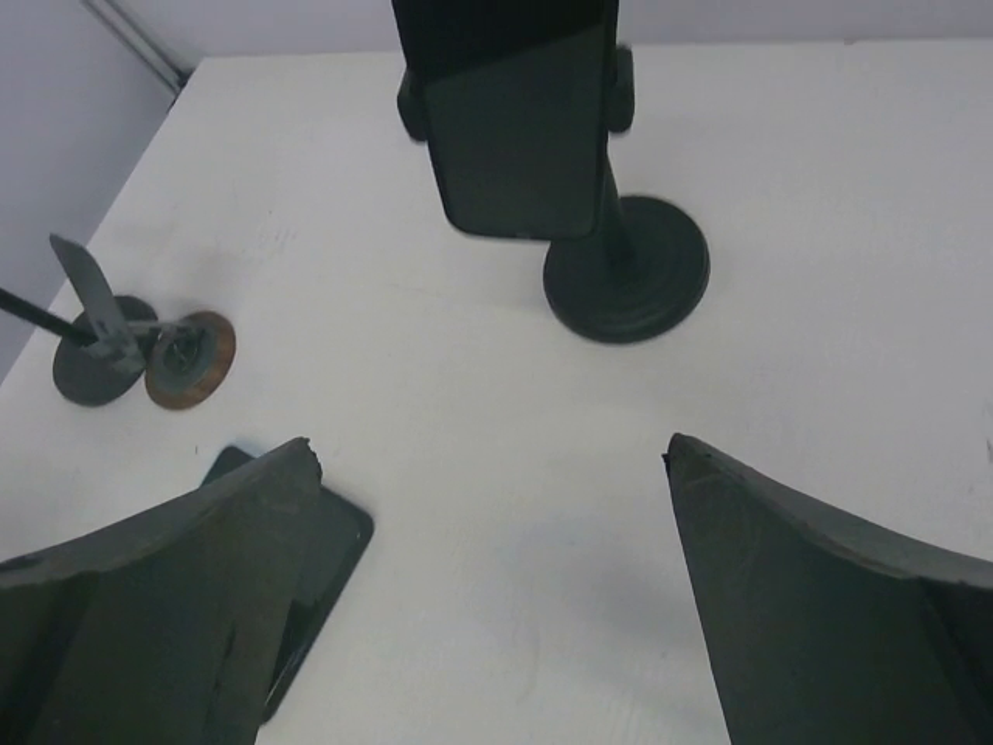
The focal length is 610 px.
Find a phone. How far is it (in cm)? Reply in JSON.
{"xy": [512, 76], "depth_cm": 21.5}
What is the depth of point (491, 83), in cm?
21.9
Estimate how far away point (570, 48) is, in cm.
20.2
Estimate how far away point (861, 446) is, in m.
0.329
